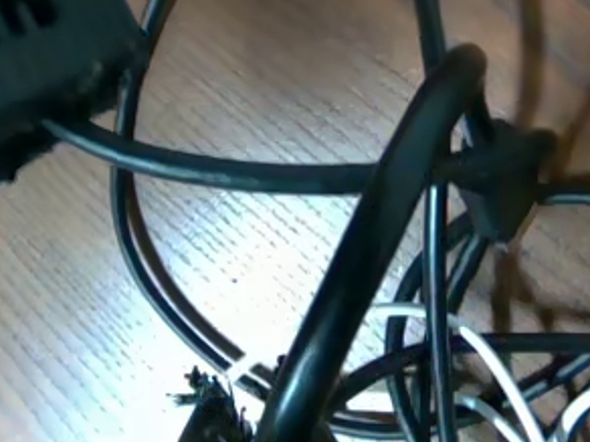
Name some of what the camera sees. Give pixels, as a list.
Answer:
- black cable (378, 227)

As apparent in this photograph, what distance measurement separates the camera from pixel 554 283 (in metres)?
0.162

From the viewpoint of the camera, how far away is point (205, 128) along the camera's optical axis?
7.30 inches

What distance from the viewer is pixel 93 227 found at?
0.205 meters

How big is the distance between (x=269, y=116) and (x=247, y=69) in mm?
14

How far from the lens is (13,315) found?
0.734 ft

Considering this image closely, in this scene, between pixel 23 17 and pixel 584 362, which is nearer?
pixel 23 17

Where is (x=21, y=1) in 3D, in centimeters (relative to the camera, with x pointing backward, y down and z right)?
(-9.3, -3.2, -4.0)

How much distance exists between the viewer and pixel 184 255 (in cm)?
19.5

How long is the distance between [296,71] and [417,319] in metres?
0.072

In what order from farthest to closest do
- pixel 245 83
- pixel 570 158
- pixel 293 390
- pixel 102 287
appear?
pixel 102 287 > pixel 245 83 > pixel 570 158 > pixel 293 390

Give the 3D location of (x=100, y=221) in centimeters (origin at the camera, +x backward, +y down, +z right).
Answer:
(-20.3, 0.0, -6.2)

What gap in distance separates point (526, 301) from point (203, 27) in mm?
111

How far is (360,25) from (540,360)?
9.4 cm

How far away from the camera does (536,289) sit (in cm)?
16.4

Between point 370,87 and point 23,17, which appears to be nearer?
point 23,17

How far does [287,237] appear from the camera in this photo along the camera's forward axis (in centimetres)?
18.3

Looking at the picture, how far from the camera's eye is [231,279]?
0.628 ft
